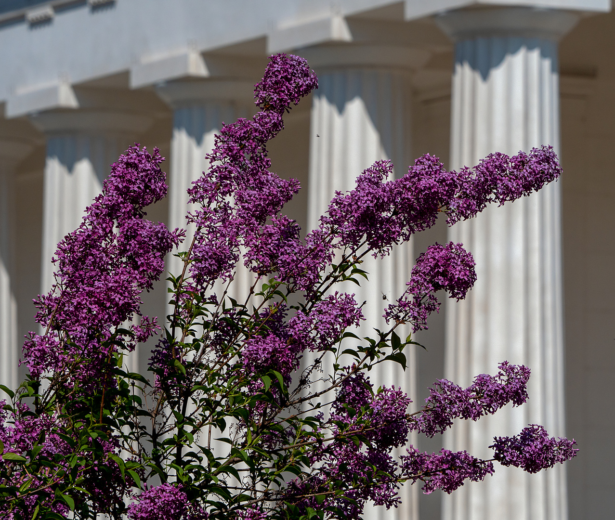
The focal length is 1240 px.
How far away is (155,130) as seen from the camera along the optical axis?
31750 millimetres

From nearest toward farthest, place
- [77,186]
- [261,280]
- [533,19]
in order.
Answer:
[533,19] → [261,280] → [77,186]

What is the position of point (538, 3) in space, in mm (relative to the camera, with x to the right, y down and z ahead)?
(3107, -3453, 16703)

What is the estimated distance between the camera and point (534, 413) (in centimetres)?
1641

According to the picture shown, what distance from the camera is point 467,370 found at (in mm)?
17031

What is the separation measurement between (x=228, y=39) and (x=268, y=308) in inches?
624

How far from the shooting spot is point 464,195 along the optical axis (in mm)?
6438

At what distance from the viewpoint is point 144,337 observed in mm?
6461

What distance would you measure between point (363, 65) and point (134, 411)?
13806 millimetres

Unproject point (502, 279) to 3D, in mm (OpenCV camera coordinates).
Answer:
(2610, 268, 16672)

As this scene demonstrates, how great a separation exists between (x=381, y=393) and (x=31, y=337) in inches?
71.0

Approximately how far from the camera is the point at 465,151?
17281 millimetres

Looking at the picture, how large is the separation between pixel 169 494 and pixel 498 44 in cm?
1224

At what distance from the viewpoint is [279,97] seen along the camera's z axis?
22.6ft

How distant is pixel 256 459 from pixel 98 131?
20829 millimetres

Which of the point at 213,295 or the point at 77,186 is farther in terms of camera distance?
the point at 77,186

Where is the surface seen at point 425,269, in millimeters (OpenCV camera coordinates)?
(599, 50, 6332)

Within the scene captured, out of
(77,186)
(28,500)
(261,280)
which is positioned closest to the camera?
(28,500)

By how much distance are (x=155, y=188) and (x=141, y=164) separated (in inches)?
5.7

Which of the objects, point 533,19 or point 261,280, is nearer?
point 533,19

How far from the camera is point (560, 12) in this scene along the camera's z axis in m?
16.9

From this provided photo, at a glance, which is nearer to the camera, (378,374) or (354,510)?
(354,510)

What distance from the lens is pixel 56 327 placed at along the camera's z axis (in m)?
6.24
